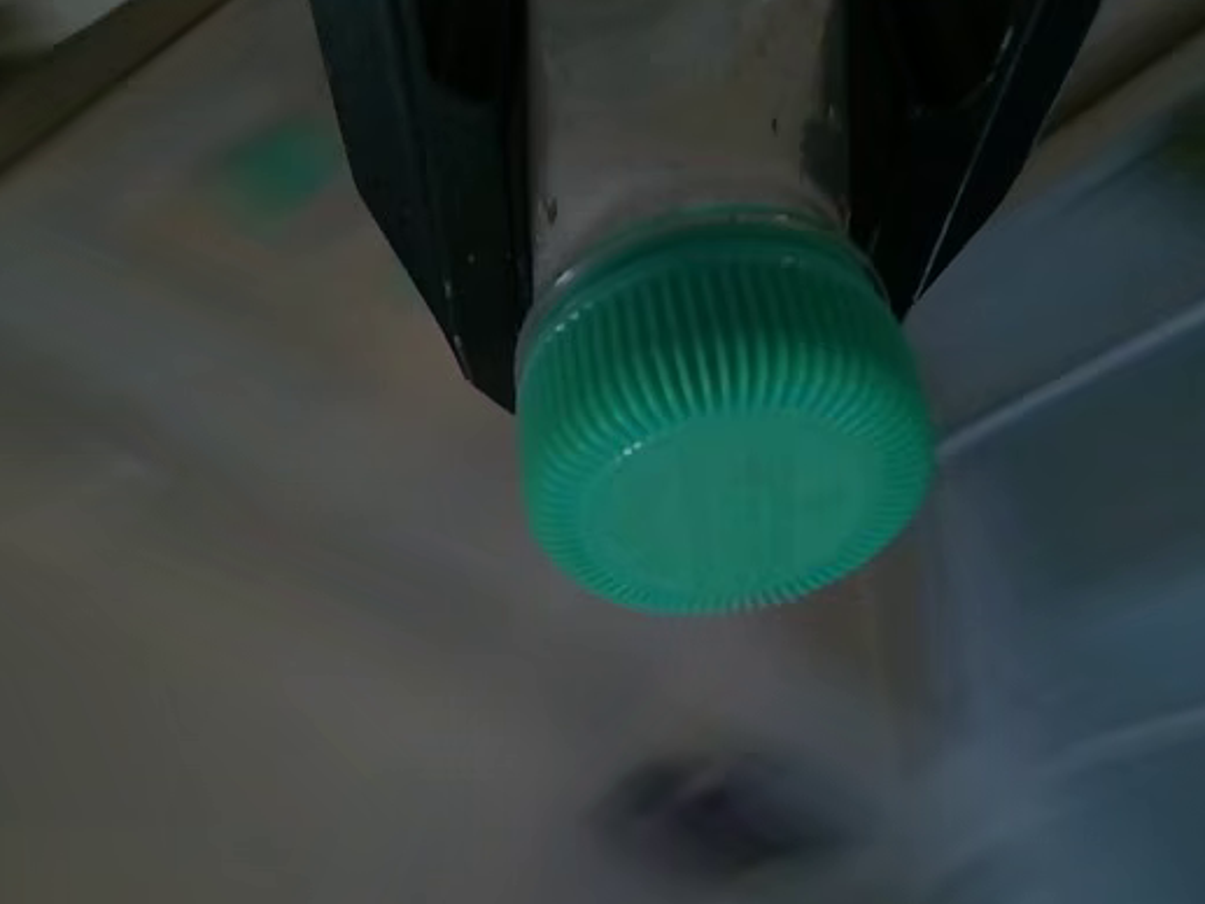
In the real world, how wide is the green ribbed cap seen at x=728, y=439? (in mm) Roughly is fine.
29 millimeters.
